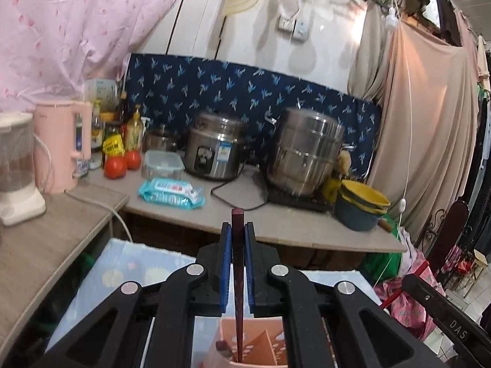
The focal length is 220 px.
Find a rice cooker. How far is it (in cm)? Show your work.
Location: (214, 152)
Edges: (209, 179), (220, 115)
Span in pixels = sqrt((220 - 209)^2 + (179 - 115)^2) = 65 px
Real span ≈ 25.2 cm
Distance = focal length * real span / span in pixels = 220 * 25.2 / 65 = 85.3 cm
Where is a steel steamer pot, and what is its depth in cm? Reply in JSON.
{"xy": [307, 152], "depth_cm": 75.3}
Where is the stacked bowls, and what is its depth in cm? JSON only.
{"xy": [363, 204], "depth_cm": 69.3}
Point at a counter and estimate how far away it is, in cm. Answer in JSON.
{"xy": [307, 225], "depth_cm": 70.8}
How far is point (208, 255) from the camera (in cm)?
9.8
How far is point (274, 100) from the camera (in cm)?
103.5
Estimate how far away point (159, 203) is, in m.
0.607
